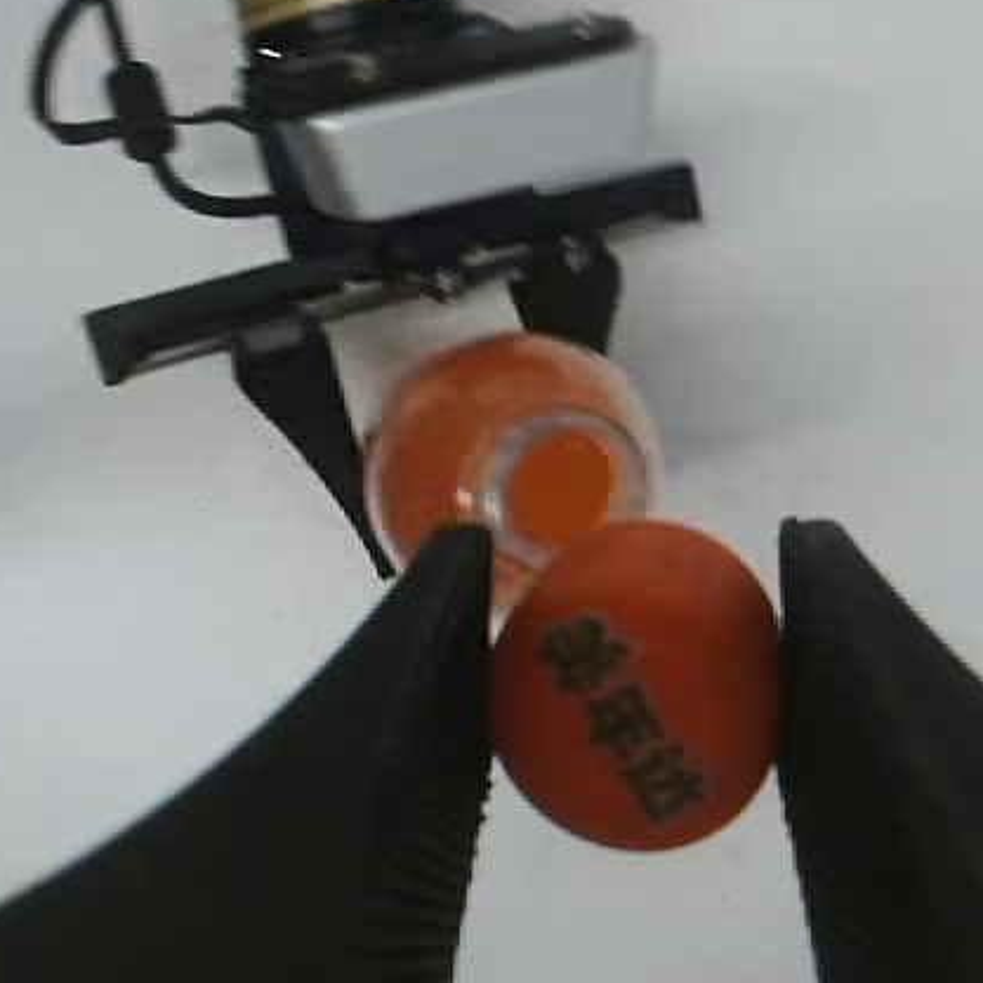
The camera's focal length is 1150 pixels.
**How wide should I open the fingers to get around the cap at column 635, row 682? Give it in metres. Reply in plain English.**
The width of the cap at column 635, row 682 is 0.027 m.

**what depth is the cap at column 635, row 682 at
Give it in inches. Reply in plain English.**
In this image, the depth of the cap at column 635, row 682 is roughly 4.1 in.

